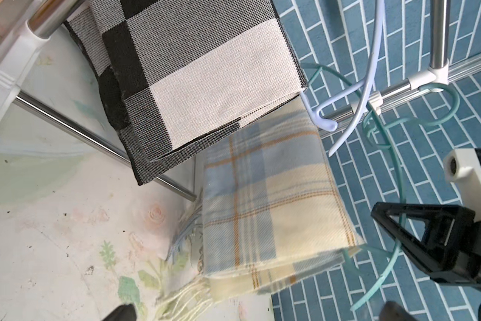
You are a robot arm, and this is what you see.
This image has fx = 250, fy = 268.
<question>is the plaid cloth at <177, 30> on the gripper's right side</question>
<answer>no</answer>
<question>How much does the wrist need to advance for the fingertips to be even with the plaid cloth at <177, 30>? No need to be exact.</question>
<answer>about 23 cm</answer>
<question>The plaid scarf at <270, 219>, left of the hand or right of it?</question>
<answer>right</answer>
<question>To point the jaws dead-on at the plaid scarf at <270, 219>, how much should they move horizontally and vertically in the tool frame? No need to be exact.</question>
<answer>2 cm right; 13 cm down</answer>
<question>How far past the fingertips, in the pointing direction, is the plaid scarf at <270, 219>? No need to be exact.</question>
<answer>about 21 cm</answer>
